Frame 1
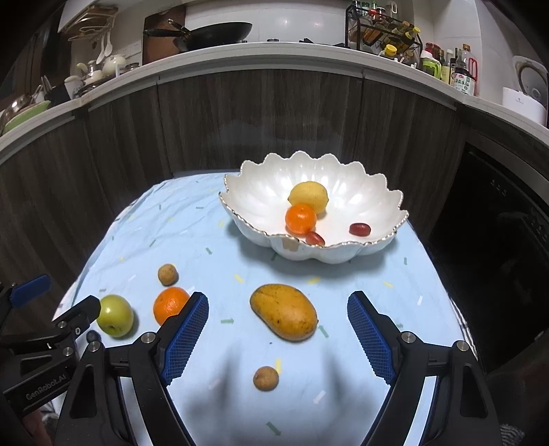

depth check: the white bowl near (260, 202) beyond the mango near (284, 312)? yes
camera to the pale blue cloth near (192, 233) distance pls ~0.317 m
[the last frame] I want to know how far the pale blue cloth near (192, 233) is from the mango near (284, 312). ~0.205 m
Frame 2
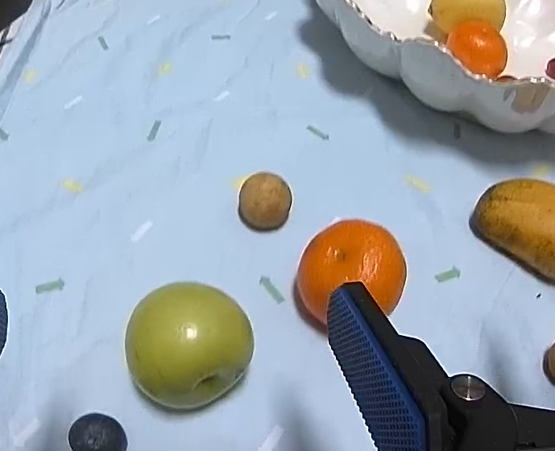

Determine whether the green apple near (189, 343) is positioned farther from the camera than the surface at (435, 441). yes
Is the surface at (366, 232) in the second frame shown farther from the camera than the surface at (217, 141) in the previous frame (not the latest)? no
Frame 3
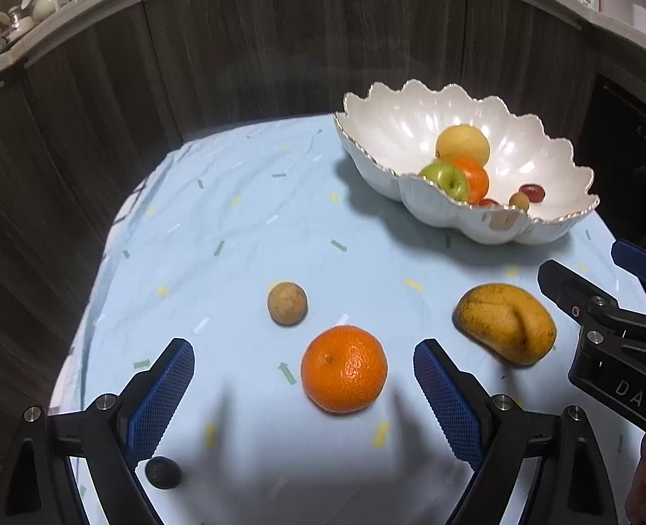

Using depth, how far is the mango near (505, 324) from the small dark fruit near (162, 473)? ~0.220 m
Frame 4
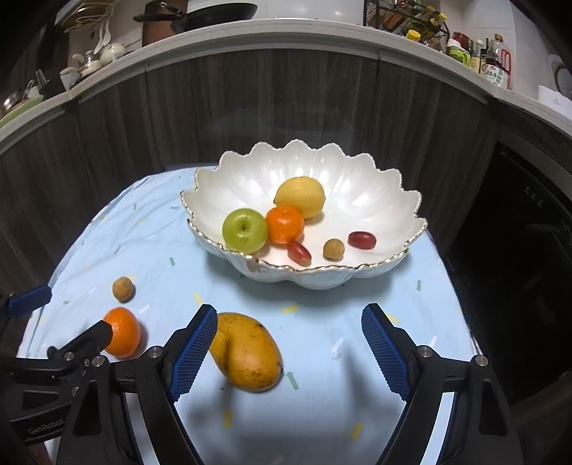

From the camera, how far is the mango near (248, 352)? ~0.138 m
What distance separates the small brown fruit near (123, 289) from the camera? ~0.183 m
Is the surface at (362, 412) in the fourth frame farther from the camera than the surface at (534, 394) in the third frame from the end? no
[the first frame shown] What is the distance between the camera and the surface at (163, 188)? ~0.429 m
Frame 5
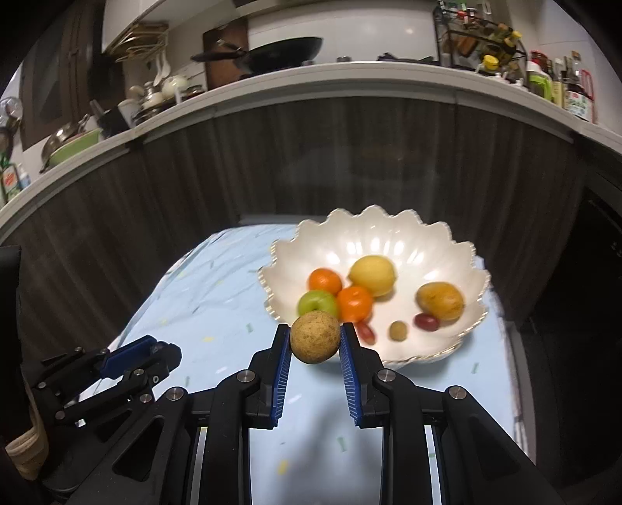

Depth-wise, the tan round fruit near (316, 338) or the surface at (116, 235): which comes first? the tan round fruit near (316, 338)
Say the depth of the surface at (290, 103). ~0.453 m
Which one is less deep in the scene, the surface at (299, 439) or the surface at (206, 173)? the surface at (299, 439)
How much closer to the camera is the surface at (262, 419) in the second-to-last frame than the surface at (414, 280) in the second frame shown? 0.112 m
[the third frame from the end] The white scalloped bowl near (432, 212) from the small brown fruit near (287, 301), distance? ~0.118 m
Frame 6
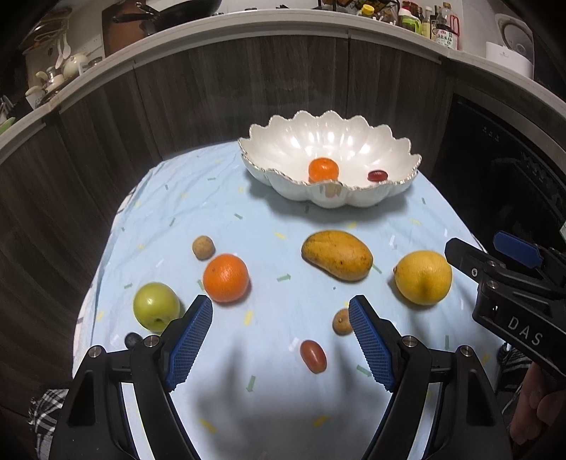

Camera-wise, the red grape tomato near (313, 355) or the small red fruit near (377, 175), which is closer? the red grape tomato
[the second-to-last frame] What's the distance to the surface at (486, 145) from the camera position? ~0.375 m
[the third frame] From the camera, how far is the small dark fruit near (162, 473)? ~0.115 m
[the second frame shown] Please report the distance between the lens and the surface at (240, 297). ~0.223 m
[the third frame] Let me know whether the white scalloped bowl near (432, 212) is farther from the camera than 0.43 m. no
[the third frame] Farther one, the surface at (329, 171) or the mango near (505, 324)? the surface at (329, 171)
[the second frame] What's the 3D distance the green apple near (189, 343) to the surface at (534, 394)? ~0.161 m
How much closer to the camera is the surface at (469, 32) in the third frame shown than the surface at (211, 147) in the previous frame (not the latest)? 0.182 m
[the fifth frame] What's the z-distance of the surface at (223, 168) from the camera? ~0.609 m
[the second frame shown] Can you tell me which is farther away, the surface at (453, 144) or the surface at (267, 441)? the surface at (453, 144)
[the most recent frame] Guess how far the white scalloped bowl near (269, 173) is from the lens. ~0.239 m
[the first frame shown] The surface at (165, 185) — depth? ~0.444 m
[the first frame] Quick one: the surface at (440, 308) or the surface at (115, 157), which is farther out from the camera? the surface at (115, 157)
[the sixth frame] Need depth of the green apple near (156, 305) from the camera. ~0.165 m
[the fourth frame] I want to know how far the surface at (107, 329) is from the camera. ~0.102 m
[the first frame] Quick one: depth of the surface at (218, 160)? ~0.607 m
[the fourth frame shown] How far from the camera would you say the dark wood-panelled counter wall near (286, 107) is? ~0.450 m
